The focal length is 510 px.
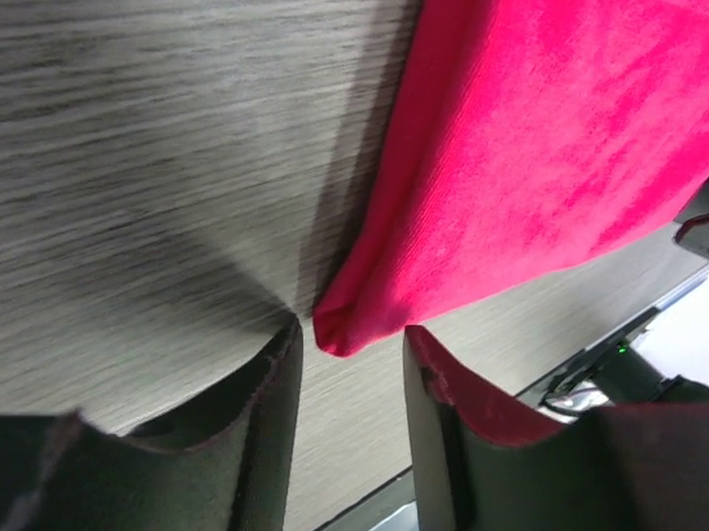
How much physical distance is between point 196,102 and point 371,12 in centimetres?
3.6

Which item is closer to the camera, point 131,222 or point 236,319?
point 131,222

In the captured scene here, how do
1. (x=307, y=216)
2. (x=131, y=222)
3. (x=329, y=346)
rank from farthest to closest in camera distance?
(x=329, y=346), (x=307, y=216), (x=131, y=222)

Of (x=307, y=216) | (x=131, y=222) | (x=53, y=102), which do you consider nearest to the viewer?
(x=53, y=102)

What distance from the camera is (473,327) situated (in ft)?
0.830

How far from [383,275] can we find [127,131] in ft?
0.239

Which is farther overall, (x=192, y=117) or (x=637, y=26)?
(x=637, y=26)

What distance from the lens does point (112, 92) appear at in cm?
7.5

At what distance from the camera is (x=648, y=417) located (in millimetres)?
33

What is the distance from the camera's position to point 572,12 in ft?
0.339

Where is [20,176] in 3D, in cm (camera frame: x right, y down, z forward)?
(-5.0, -1.3, 7.6)

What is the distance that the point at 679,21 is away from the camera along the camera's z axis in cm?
13.6

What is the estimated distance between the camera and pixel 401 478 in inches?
16.42

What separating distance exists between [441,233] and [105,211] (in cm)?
7.8

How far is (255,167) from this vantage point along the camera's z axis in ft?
0.333

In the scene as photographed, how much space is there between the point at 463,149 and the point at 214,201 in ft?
0.179

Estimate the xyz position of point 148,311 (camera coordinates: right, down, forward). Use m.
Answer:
(-0.045, 0.010, 0.112)

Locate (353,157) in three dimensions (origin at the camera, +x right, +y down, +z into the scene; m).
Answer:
(0.000, -0.025, 0.116)

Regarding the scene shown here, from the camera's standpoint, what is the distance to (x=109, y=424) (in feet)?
0.433

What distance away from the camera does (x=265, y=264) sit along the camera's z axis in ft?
0.408

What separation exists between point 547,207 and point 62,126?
0.136 m

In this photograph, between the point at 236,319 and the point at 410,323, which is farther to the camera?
the point at 410,323

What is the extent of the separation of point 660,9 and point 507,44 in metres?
0.060
